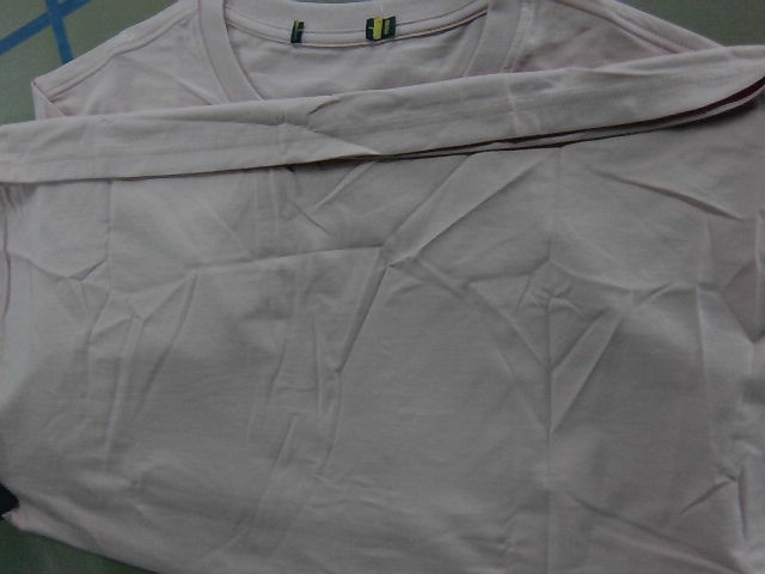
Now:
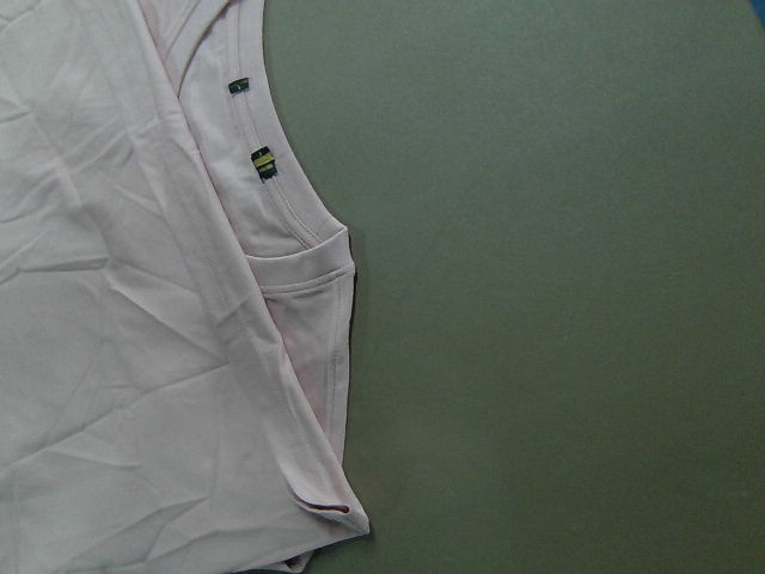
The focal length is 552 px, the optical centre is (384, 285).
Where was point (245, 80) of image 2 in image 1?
out of view
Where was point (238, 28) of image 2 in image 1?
out of view
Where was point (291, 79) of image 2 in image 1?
out of view
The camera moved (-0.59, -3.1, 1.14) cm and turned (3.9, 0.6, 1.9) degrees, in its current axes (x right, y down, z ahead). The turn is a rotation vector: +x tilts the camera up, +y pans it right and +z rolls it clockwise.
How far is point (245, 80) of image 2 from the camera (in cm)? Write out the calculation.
Same point in image 1: out of view, so can't triangulate
Depth ≈ 32.3 cm
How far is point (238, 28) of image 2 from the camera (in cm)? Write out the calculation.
Same point in image 1: out of view, so can't triangulate
Depth ≈ 32.6 cm
